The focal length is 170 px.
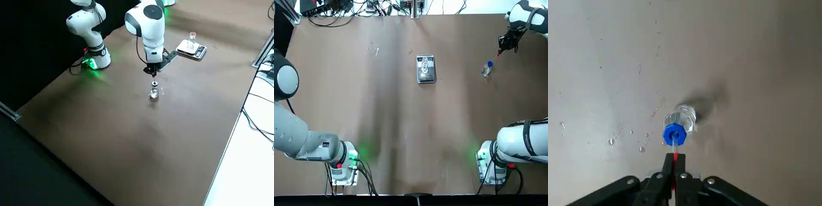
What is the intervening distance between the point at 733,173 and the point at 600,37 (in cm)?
40.6

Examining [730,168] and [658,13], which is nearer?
[658,13]

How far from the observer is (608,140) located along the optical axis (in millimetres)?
383

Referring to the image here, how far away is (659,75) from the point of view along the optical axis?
0.340 meters

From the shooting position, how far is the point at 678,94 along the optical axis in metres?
0.345

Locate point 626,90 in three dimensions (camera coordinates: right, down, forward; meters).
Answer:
(-0.125, -0.029, 0.353)

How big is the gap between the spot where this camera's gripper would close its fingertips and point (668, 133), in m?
0.098

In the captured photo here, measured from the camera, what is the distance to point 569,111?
0.377 meters

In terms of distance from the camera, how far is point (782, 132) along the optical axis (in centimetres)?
34.3

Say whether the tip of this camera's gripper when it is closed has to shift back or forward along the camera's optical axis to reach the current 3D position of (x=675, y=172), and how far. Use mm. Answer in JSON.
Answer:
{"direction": "back", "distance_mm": 38}

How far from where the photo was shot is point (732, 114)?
344 mm

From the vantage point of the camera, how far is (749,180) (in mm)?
373

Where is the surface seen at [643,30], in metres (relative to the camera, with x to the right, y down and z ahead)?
(-0.083, -0.144, 0.324)

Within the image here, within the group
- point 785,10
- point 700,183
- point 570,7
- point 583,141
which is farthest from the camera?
point 583,141

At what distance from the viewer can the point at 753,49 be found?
0.314 metres

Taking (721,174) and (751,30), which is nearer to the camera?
(751,30)

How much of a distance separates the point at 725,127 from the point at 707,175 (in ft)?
0.407

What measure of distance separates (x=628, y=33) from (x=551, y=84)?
0.214 m

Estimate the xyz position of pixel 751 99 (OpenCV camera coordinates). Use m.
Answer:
(0.132, -0.009, 0.334)

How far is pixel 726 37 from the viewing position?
0.314 m

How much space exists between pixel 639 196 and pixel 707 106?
27.5 centimetres

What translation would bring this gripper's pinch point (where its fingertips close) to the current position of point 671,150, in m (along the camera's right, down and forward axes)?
(-0.024, 0.050, 0.219)

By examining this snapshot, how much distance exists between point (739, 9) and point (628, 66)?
24.1 cm

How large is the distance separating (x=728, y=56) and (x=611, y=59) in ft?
0.780

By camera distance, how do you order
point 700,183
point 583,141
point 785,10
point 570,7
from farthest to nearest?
1. point 583,141
2. point 570,7
3. point 785,10
4. point 700,183

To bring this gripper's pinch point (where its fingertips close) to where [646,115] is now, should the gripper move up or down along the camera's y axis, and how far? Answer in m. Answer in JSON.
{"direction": "up", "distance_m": 0.028}

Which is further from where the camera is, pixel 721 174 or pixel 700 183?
pixel 721 174
